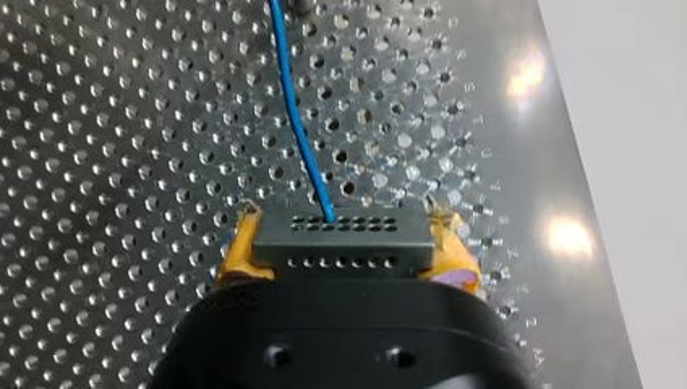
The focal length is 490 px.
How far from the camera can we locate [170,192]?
1.004 feet

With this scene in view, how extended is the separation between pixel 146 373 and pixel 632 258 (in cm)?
30.1

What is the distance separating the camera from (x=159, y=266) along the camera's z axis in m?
0.305

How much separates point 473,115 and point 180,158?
18.3cm

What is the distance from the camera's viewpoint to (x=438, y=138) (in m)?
0.293

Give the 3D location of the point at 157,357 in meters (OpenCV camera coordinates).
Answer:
(-0.116, 0.092, 0.303)

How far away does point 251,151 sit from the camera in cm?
30.3

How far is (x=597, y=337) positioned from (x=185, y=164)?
268 millimetres

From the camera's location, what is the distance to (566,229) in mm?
289

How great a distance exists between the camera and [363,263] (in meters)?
0.112

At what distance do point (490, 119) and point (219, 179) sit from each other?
169mm

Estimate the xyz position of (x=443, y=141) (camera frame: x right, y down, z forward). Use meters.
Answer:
(0.059, -0.040, 0.293)

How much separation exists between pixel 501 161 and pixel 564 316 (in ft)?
0.323

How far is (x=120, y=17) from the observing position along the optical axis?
0.323 metres

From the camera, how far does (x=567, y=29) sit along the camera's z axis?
0.976 feet

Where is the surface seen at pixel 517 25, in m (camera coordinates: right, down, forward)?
(0.104, -0.111, 0.297)

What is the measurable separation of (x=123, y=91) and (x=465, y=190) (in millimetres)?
225

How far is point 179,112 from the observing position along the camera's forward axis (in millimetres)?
312
